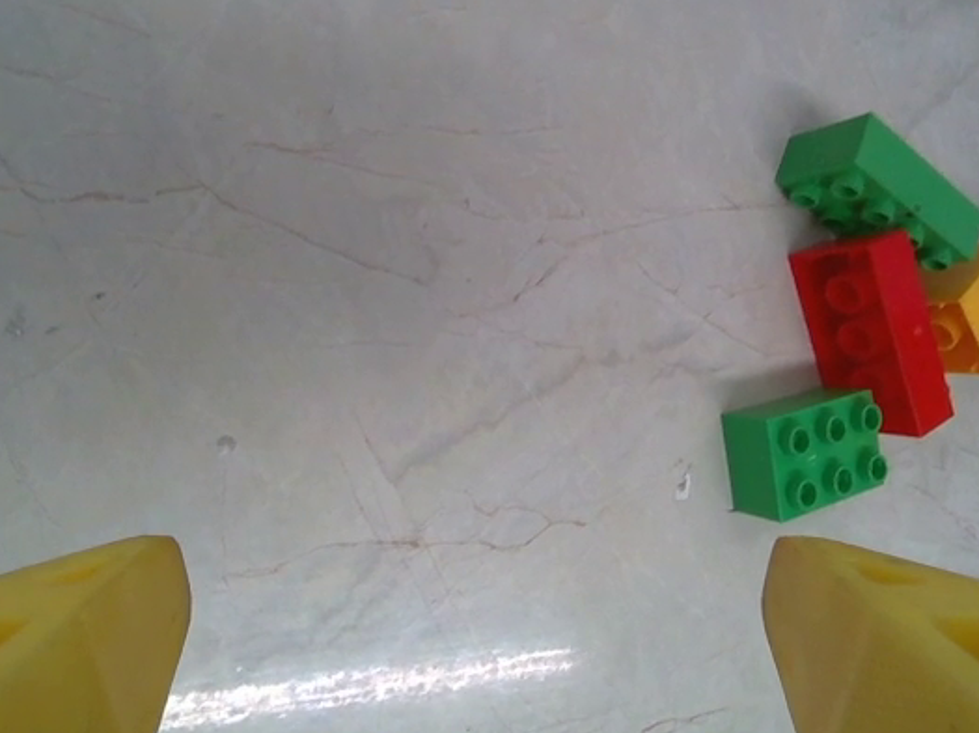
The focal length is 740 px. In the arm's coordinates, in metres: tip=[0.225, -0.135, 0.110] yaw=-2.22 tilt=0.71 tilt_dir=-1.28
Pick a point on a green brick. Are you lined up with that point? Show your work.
Green brick: at (802, 452)
Spot straight below the gripper: (297, 484)
Offset right in the image ≈ 0.144 m
Offset up in the image ≈ 0.002 m
Image right, in the arm's axes = (cos(yaw), sin(yaw)) = (cos(-2.22), sin(-2.22)) = (-0.605, -0.797)
Image up, in the arm's axes = (-sin(yaw), cos(yaw)) = (0.797, -0.605)
Move = offset right × image right + offset up × image up = 0.144 × (-0.605, -0.797) + 0.002 × (0.797, -0.605) = (-0.086, -0.116) m
Goal = tip + move = (0.225, -0.135) + (-0.086, -0.116) = (0.139, -0.251) m
Length of the move = √((-0.086)² + (-0.116)²) = 0.144 m
Lined up (within 0.02 m)? 0.144 ≥ 0.02, so no
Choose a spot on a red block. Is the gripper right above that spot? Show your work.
Red block: at (860, 290)
Spot straight below the gripper: (297, 484)
Offset right in the image ≈ 0.171 m
Offset up in the image ≈ 0.052 m
Image right, in the arm's axes = (cos(yaw), sin(yaw)) = (cos(-2.22), sin(-2.22)) = (-0.605, -0.797)
Image up, in the arm's axes = (-sin(yaw), cos(yaw)) = (0.797, -0.605)
Move = offset right × image right + offset up × image up = 0.171 × (-0.605, -0.797) + 0.052 × (0.797, -0.605) = (-0.062, -0.168) m
Goal = tip + move = (0.225, -0.135) + (-0.062, -0.168) = (0.163, -0.303) m
Length of the move = √((-0.062)² + (-0.168)²) = 0.179 m
Lined up (within 0.02 m)? 0.179 ≥ 0.02, so no
